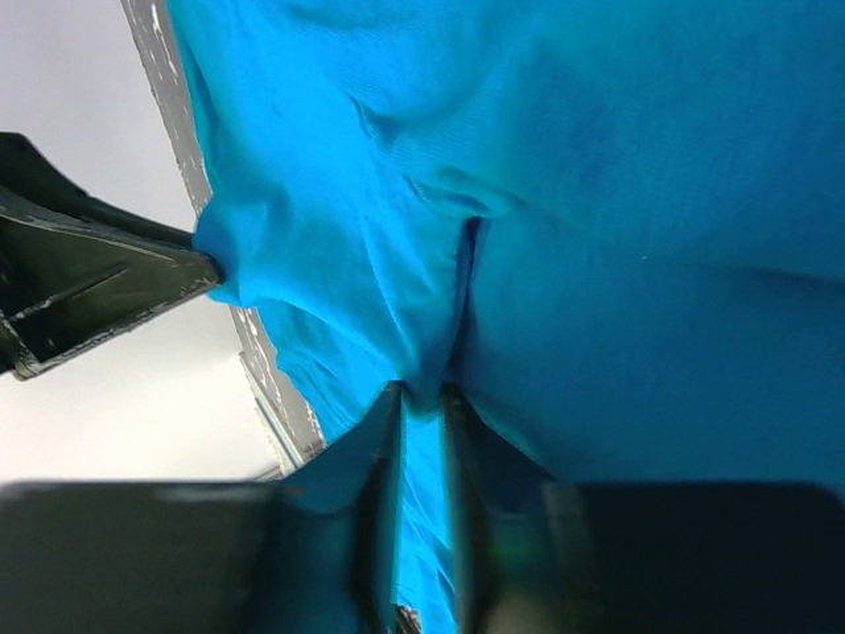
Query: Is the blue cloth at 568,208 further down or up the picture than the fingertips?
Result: up
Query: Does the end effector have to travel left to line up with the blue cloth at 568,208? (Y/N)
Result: N
